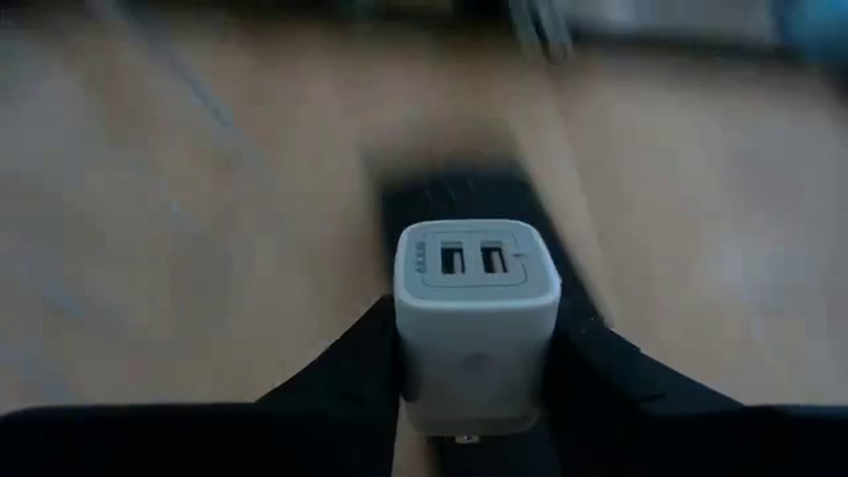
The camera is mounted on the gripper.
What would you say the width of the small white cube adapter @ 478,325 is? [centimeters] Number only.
2.9
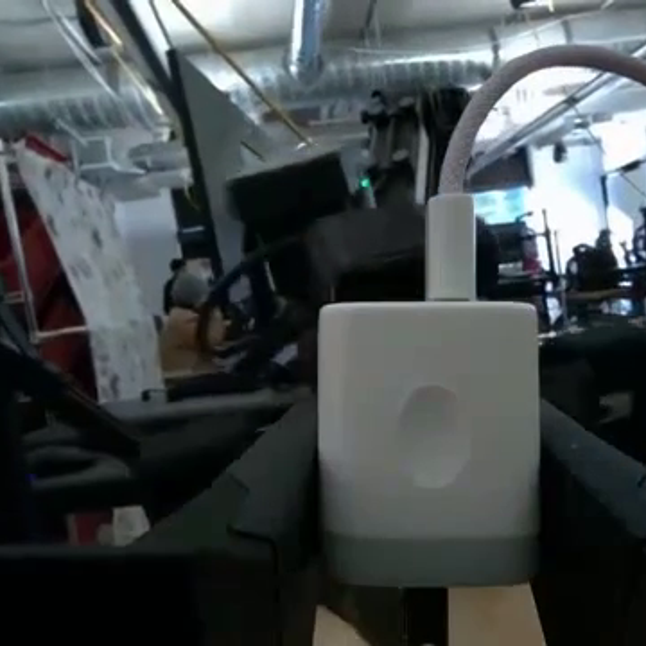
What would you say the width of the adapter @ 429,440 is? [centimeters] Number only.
3.1
